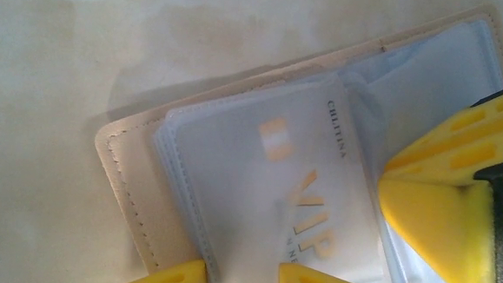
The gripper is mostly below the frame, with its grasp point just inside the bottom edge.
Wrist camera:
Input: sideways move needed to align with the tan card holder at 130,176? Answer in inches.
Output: left: 1.2 inches
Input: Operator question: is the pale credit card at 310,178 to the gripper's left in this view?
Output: nope
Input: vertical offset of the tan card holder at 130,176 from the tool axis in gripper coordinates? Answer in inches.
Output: up: 1.0 inches
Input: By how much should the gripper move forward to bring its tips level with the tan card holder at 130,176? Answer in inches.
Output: ~0.5 inches
